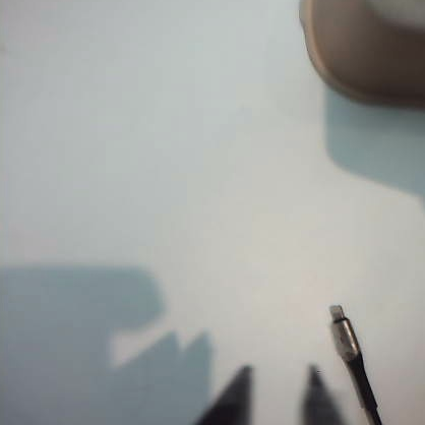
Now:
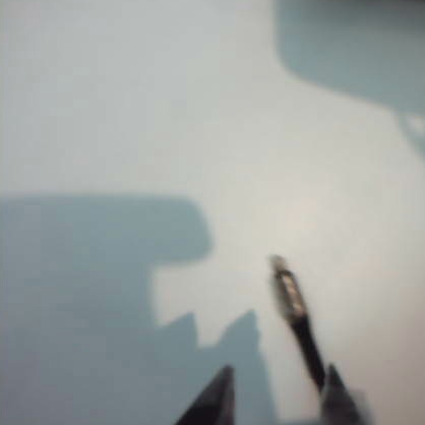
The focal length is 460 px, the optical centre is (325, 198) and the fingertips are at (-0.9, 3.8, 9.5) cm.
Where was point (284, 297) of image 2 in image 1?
[343, 339]
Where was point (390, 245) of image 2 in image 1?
[420, 301]
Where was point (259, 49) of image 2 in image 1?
[315, 145]
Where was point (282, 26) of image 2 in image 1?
[330, 129]
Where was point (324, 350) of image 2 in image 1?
[373, 384]
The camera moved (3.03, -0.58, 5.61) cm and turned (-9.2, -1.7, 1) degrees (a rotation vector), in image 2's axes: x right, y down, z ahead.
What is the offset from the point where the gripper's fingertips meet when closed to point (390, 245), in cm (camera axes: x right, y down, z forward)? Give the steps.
Match in image 1: (420, 301)
Lens distortion: small
Corrected for the turn = (420, 301) rotated by (9.2, 1.7, -1) degrees = (433, 224)
Parallax in x = 433 - 390 = 43 px
Pixels from centre = 433 - 325 = 108 px
Depth = (focal length * move right - pixels from centre * move ahead) / parallax = (460 * 3.03 - 108 * 5.61) / 43 = (1393.8 - 605.88) / 43 = 787.92 / 43 = 18.3 cm
Right of the camera = (x - centre x) * depth / focal length = (390 - 325) * 18.3 / 460 = 2.6 cm
Down from the camera = (y - centre y) * depth / focal length = (245 - 198) * 18.3 / 460 = 1.9 cm
Offset = (right, down, depth) - fingertips = (2.6, 1.9, 18.3) - (-0.9, 3.8, 9.5) = (3.5, -1.9, 8.8) cm
If I closed now, would that point be between the fingertips? no
